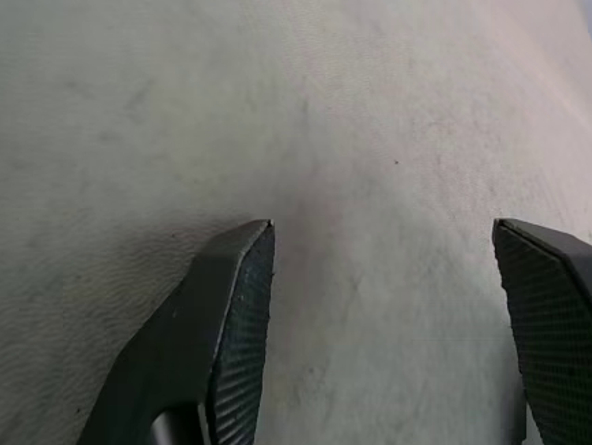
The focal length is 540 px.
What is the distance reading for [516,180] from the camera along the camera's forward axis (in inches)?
8.80

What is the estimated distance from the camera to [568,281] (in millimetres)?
72

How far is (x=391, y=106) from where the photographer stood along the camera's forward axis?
166mm

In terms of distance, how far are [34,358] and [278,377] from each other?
0.136 ft

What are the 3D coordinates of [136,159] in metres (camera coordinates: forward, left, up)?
(0.095, 0.028, 0.011)

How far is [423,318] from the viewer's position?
0.14m

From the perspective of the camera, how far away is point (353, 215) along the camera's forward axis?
13.4cm

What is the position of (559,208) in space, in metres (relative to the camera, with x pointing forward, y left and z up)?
(0.260, -0.132, 0.007)

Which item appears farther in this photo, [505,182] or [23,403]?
[505,182]

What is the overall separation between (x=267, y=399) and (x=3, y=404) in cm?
4.1

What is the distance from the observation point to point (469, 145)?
0.20m

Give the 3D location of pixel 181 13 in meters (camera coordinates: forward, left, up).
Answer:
(0.113, 0.024, 0.045)

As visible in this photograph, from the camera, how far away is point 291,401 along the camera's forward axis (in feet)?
0.33

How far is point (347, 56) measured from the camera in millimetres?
155

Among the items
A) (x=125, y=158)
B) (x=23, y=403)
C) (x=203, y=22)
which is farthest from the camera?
(x=203, y=22)

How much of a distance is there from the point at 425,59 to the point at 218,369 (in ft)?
0.53

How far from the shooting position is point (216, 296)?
0.254ft

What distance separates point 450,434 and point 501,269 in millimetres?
55

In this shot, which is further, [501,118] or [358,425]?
[501,118]

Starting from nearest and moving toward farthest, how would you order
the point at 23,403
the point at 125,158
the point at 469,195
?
1. the point at 23,403
2. the point at 125,158
3. the point at 469,195

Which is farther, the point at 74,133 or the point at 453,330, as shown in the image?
the point at 453,330
